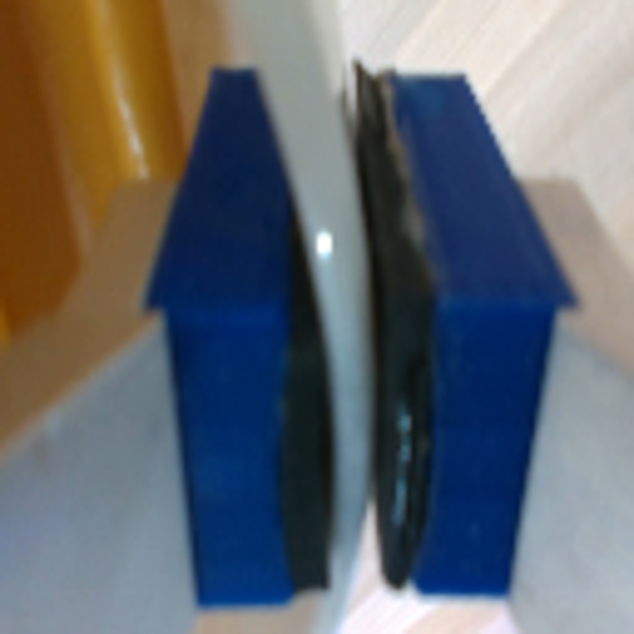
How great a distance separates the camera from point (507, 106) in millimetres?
270

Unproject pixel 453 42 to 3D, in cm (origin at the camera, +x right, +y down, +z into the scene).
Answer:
(5.7, -8.6, 25.8)

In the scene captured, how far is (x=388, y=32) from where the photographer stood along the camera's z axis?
258 mm

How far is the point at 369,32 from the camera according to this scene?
10.19 inches

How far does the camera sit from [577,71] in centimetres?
26.6

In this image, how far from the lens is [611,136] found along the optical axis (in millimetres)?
278

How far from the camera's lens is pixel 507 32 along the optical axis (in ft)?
0.847

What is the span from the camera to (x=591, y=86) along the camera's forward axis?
269 millimetres

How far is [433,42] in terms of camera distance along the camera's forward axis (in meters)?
0.259

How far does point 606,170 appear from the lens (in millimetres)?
284
